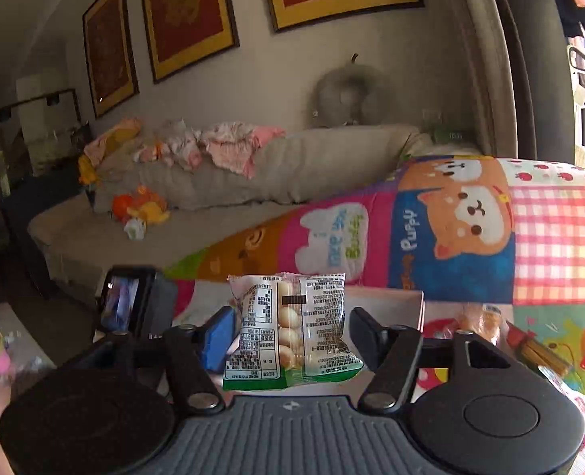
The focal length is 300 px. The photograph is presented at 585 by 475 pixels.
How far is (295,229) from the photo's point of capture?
544mm

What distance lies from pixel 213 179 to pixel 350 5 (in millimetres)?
1032

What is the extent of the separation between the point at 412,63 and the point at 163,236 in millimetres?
1267

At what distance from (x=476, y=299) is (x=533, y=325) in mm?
99

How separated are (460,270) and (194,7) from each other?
1.816 meters

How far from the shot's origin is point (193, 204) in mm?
1512

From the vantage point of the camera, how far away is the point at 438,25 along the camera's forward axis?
87.7 centimetres

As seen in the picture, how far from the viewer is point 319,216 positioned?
0.538 m

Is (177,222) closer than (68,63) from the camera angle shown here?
Yes

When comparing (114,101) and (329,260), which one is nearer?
(329,260)

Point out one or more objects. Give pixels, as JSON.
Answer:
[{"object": "snack packet", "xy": [291, 327]}]

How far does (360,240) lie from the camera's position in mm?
473

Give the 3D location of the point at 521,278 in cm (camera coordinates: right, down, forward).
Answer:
(33.0, 5.7, 33.8)

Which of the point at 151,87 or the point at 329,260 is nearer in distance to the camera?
the point at 329,260

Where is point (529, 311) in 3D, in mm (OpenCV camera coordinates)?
(338, 103, 319)

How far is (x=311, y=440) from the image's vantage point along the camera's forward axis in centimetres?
4.5

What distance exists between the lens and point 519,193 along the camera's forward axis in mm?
367

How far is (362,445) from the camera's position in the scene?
0.044 m
